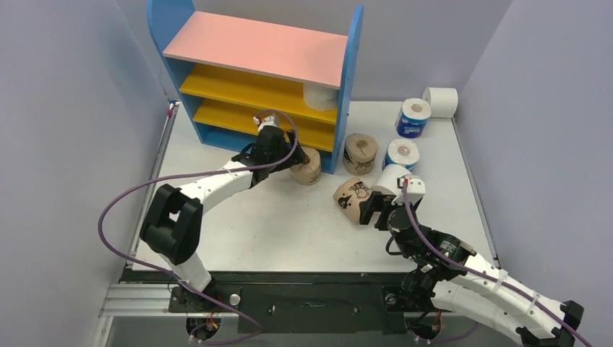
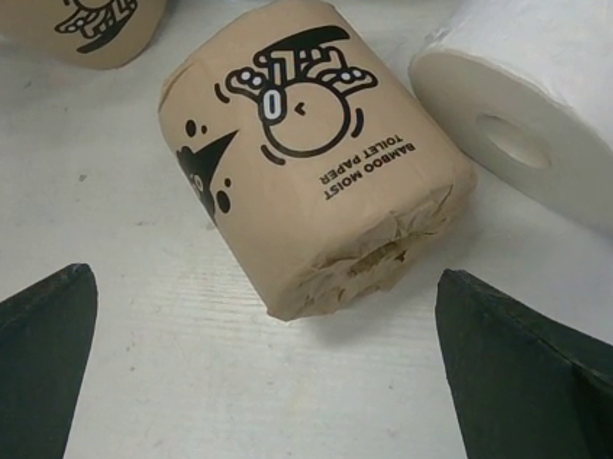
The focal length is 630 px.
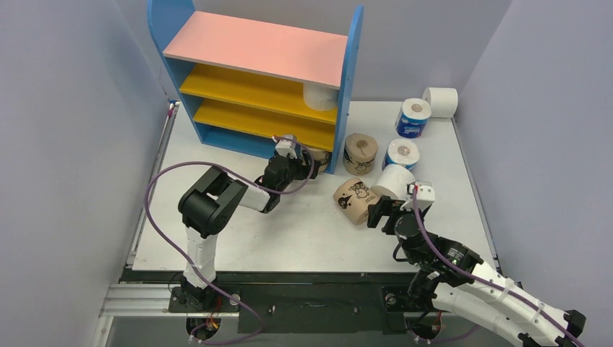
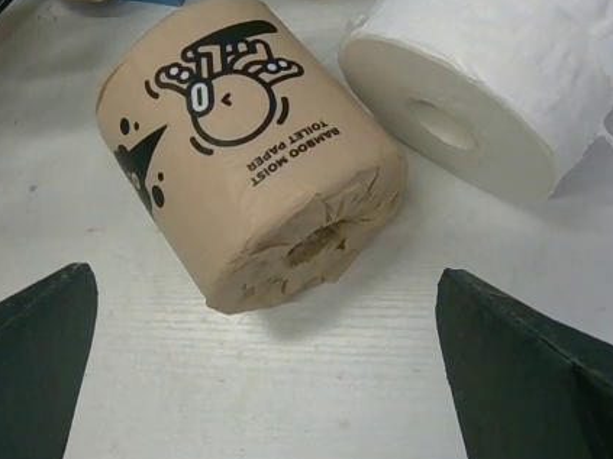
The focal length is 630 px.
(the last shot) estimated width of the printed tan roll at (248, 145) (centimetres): 10.0
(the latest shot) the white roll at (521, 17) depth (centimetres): 22.5
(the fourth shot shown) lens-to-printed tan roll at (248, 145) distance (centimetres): 24.6
